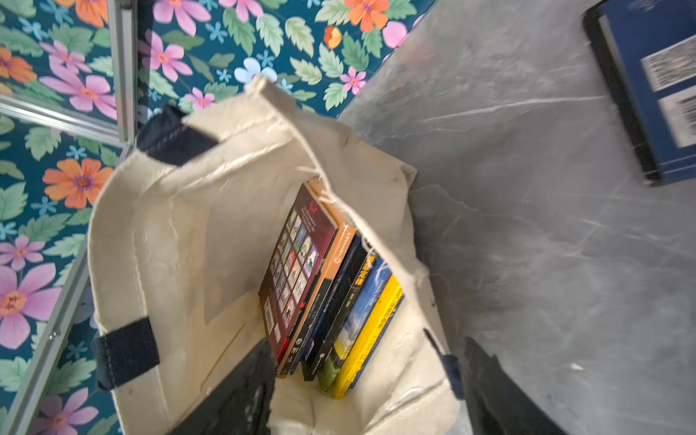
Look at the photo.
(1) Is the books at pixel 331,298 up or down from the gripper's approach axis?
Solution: down
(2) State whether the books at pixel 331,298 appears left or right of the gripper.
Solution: left
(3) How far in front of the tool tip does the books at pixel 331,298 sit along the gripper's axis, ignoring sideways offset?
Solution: approximately 6.0 inches
